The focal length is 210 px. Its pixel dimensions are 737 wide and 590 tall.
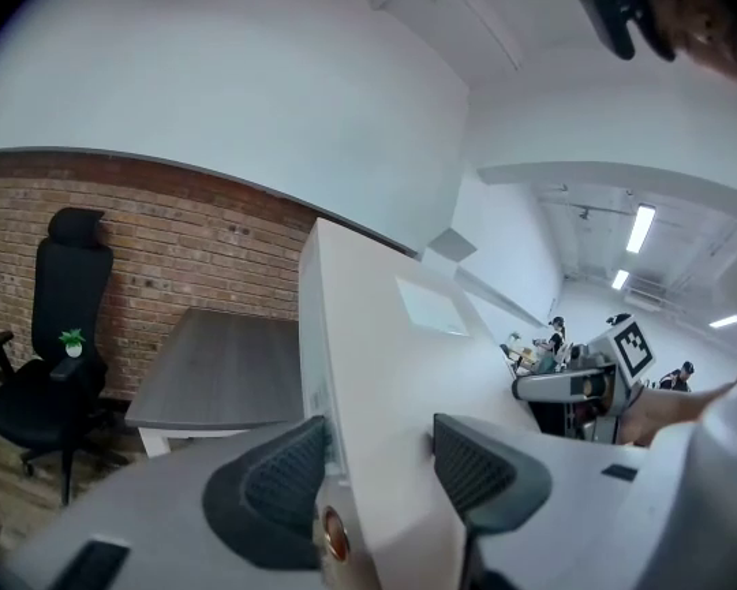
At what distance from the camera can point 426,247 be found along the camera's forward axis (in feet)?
4.624

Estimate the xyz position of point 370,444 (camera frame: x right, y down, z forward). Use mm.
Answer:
(0, 63, 74)

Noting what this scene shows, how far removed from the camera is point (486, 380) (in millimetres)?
132

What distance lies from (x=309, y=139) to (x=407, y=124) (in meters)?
0.686

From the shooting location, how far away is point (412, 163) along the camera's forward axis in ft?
4.080

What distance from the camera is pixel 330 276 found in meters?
0.127

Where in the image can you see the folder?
[382, 373]

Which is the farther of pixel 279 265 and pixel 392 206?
pixel 392 206

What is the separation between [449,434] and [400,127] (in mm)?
1566

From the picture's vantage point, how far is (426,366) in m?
0.115

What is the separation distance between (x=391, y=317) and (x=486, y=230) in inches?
86.50

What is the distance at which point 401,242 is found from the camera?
1351 millimetres

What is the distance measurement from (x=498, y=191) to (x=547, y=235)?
1968 mm

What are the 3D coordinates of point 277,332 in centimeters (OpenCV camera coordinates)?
(-45.5, 18.2, 97.5)

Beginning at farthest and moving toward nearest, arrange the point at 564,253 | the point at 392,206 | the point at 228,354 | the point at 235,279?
1. the point at 564,253
2. the point at 392,206
3. the point at 235,279
4. the point at 228,354

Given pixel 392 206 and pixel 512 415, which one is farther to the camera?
pixel 392 206

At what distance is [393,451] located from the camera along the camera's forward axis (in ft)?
0.249

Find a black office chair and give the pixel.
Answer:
(55,362)

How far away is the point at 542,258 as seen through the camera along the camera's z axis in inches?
113.16
